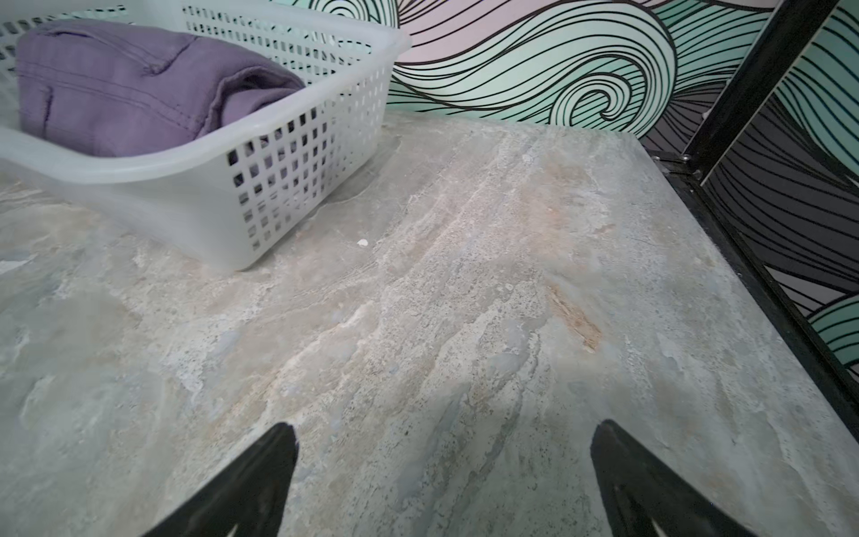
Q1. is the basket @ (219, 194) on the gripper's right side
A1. no

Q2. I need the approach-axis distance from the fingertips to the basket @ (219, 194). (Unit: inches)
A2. 4.0 inches

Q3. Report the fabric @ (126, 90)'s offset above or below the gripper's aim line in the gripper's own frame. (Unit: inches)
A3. up: 3.8 inches

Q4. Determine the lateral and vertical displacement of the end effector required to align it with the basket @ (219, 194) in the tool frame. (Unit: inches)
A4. left: 4.7 inches and up: 1.8 inches

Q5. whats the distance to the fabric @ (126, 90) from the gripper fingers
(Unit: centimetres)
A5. 28.5 centimetres

